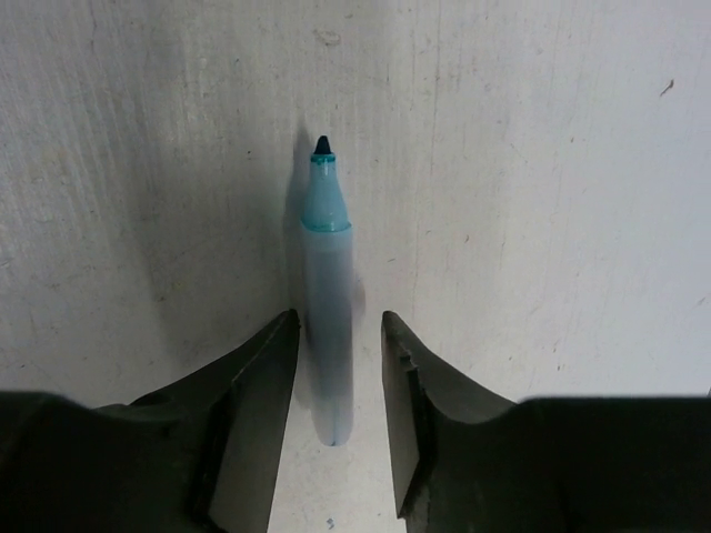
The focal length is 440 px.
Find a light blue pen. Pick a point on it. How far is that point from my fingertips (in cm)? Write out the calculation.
Where the fingertips would meet: pixel (337, 321), depth ~ 14.9 cm
Light blue pen: pixel (327, 232), depth ~ 13.5 cm
Forward = object depth - fingertip depth = 13.5 - 14.9 = -1.4 cm
Right of the fingertips ~ -0.3 cm
Down from the fingertips ~ -2.9 cm
Distance = sqrt(forward**2 + right**2 + down**2) = sqrt((-1.4)**2 + (-0.3)**2 + (-2.9)**2) = 3.2 cm
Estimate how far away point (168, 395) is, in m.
0.08
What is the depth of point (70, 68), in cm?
9.9
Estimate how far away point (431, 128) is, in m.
0.15
